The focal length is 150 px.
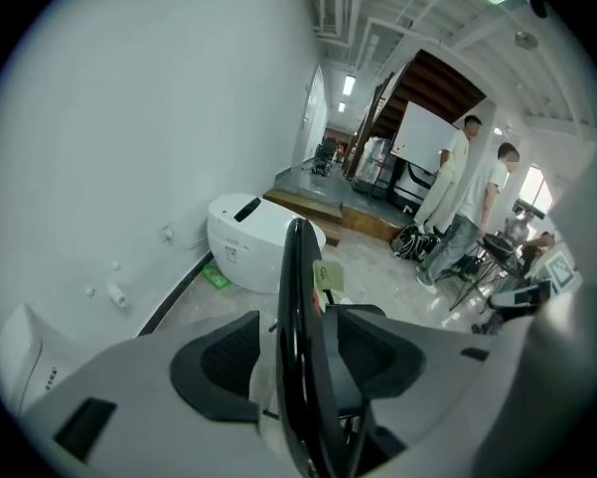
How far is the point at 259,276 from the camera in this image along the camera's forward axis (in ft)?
2.850

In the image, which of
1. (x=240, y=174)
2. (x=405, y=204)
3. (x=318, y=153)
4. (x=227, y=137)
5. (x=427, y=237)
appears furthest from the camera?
(x=318, y=153)

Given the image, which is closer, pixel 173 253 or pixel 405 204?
pixel 173 253

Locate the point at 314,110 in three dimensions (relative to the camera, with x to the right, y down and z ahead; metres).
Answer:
(0.374, -3.078, 2.923)

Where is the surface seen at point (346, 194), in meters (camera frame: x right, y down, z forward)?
(0.824, -0.774, 2.460)

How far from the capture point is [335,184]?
2.869 metres

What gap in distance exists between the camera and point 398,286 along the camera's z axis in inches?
53.20

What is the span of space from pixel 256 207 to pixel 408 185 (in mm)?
2935

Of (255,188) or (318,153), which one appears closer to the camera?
(255,188)

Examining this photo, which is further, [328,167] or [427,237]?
[328,167]

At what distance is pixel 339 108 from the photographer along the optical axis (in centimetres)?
460.6

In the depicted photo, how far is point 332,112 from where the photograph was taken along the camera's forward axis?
4803 mm

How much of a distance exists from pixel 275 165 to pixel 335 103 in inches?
196.68

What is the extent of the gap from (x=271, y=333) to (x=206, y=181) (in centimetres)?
101.4

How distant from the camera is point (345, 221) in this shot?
204.2 centimetres

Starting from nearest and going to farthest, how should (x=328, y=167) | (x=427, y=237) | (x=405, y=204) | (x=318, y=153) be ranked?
(x=427, y=237) < (x=405, y=204) < (x=328, y=167) < (x=318, y=153)

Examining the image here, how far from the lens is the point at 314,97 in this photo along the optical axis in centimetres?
250.1

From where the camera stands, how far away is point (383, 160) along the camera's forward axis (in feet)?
7.124

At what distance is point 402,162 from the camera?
246.5cm

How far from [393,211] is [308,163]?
2962 mm

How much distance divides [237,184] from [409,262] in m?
2.256

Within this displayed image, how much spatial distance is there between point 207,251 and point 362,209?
6.417 feet

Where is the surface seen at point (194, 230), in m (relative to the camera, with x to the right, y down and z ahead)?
(-0.663, -0.055, 0.842)
